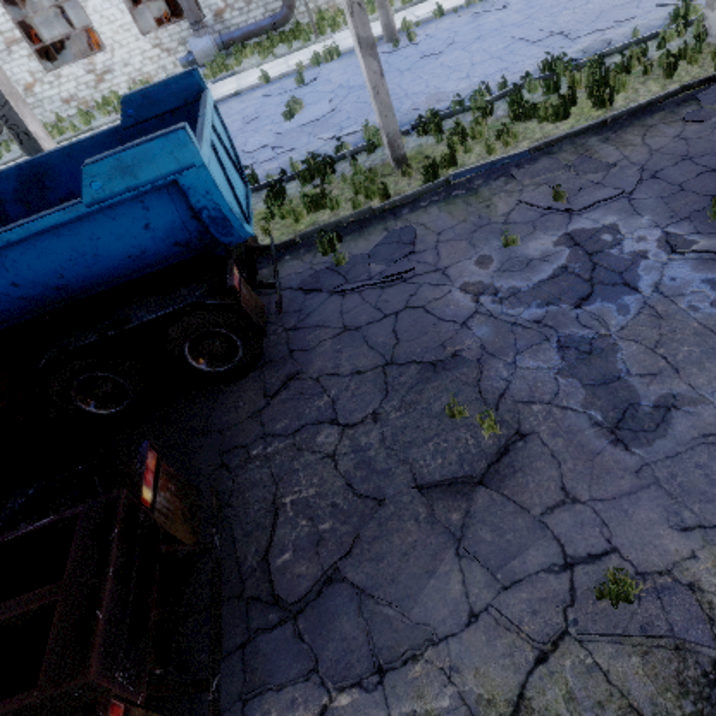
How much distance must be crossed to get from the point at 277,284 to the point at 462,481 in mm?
3823

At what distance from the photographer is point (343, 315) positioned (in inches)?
317

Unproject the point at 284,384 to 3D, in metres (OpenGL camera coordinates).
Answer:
(-0.94, -0.35, -7.34)

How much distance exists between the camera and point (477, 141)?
1078cm

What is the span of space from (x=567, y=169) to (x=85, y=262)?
7.38m

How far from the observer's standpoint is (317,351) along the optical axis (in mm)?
7639

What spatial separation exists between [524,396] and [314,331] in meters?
3.31

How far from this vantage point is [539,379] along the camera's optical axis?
6022 mm

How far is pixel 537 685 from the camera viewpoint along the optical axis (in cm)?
402

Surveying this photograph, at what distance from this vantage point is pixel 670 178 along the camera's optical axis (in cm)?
789

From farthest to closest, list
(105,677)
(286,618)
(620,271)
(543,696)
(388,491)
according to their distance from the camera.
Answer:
(620,271)
(388,491)
(286,618)
(543,696)
(105,677)

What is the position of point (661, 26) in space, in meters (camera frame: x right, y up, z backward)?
(7.00, 7.62, -12.11)

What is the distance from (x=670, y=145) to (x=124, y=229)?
8.19m

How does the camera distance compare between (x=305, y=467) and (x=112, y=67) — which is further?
(x=112, y=67)

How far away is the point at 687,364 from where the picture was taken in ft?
18.1

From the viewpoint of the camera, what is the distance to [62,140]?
22076mm

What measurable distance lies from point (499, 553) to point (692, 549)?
1.53 meters

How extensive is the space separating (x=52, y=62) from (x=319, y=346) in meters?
36.5

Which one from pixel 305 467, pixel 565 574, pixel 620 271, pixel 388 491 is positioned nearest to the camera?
pixel 565 574

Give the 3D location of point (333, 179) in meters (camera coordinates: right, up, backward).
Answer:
(-0.48, 3.67, -11.30)

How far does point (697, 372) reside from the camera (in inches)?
213

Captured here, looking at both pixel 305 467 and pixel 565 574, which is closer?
pixel 565 574

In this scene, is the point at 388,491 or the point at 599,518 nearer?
the point at 599,518
